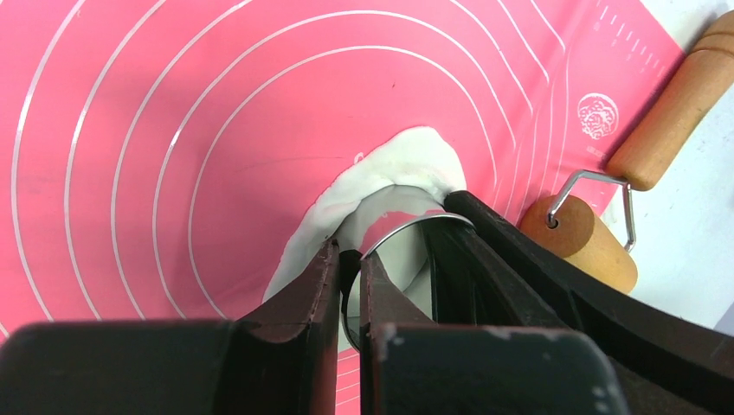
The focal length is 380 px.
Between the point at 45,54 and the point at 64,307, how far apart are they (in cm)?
8.1

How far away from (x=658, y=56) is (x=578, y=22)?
0.079 meters

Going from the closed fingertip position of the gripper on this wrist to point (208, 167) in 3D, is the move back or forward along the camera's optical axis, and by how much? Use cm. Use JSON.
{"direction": "back", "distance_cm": 2.4}

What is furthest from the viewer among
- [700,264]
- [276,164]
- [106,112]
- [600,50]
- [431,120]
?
[700,264]

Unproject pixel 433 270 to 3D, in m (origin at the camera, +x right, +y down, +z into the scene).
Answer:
(0.030, 0.025, 0.163)

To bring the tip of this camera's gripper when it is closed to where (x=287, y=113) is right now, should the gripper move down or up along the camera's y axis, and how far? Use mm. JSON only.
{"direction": "up", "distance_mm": 51}

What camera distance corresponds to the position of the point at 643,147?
221mm

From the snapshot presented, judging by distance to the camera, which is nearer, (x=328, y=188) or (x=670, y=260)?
(x=328, y=188)

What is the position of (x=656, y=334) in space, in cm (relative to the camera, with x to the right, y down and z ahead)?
(9.3, 3.9, 11.8)

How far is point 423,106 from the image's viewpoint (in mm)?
154

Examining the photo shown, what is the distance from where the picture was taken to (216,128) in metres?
0.122

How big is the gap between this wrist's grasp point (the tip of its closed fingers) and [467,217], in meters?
0.053

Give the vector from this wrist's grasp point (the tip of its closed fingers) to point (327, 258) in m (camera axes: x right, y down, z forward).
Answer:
(-0.007, -0.001, -0.023)

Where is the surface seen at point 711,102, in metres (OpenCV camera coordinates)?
(0.199, -0.063, 0.213)

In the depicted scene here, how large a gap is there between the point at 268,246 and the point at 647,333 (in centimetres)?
13.5

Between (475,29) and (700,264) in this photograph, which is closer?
(475,29)

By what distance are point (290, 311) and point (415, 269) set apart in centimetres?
10.3

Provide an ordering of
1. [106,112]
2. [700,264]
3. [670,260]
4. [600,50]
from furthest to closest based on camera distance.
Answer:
[700,264] → [670,260] → [600,50] → [106,112]

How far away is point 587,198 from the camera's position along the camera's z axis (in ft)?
0.794

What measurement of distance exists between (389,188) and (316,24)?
0.069 m

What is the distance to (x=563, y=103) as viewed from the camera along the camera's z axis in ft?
0.629

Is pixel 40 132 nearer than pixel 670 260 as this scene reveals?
Yes

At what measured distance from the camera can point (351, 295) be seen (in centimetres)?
13.1

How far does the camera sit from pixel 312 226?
0.509ft

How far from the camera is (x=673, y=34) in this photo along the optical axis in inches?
8.22

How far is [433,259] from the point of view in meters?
0.163

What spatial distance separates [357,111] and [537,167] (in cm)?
11.6
